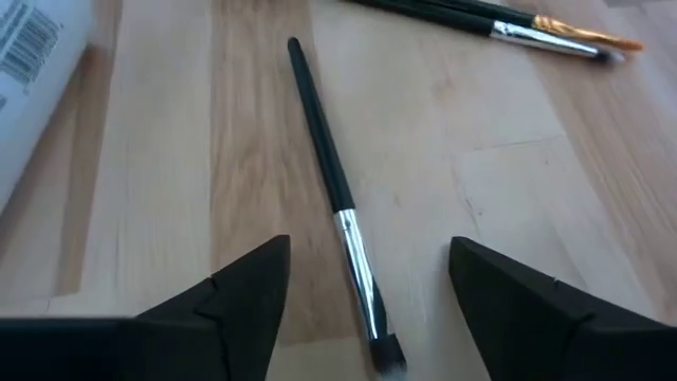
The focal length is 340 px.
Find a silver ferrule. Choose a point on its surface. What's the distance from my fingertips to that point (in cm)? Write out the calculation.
Where the fingertips would meet: pixel (371, 250), depth ≈ 10.9 cm
Silver ferrule: pixel (509, 32), depth ≈ 15.0 cm
Forward = object depth − fingertip depth = 15.0 − 10.9 = 4.1 cm
Right of the fingertips ≈ 6.5 cm
Down from the fingertips ≈ -8.9 cm
Total distance = √(forward² + right² + down²) = √(4.1² + 6.5² + (-8.9)²) = 11.8 cm
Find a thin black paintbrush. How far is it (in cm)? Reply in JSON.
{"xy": [388, 360], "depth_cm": 10.0}
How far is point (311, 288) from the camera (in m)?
0.12
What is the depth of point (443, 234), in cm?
11.8
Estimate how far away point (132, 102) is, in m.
0.14
